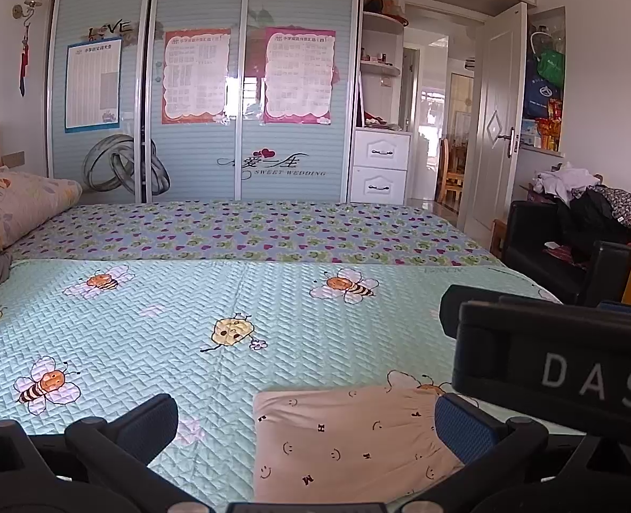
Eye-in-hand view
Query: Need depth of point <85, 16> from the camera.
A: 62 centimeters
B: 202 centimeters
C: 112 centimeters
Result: B: 202 centimeters
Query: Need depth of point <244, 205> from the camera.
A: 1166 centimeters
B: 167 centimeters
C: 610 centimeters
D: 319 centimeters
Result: B: 167 centimeters
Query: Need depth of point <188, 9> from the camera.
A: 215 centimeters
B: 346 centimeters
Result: A: 215 centimeters
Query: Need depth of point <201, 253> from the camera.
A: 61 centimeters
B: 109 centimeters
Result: B: 109 centimeters
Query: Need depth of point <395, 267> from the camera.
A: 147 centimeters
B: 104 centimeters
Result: B: 104 centimeters
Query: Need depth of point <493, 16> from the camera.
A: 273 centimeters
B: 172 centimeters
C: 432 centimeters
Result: A: 273 centimeters
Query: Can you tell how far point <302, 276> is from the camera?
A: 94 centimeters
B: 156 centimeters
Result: A: 94 centimeters
